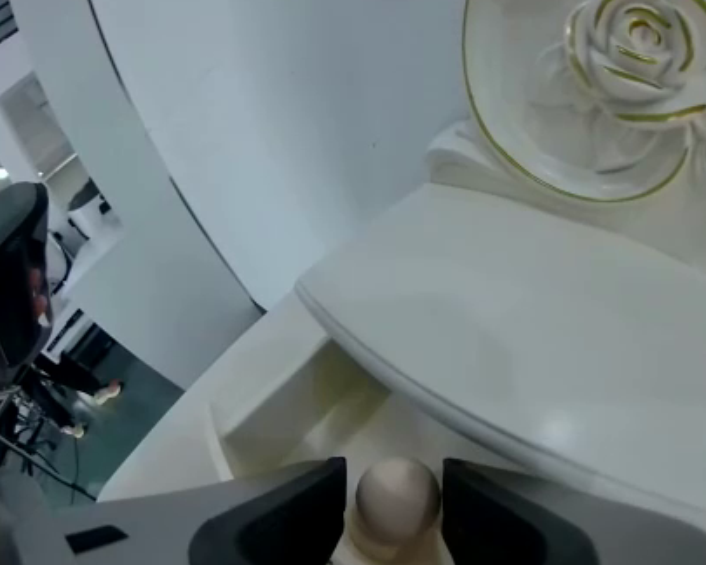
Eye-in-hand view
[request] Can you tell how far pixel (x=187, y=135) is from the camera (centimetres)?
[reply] 56.0 centimetres.
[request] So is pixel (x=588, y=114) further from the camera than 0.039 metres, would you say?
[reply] Yes.
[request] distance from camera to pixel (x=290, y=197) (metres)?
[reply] 0.411 metres.
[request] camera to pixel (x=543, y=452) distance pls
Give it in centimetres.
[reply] 5.3 centimetres.
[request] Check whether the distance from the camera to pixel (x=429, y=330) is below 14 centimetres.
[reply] Yes.
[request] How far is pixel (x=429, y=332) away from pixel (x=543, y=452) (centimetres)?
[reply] 5.9 centimetres.
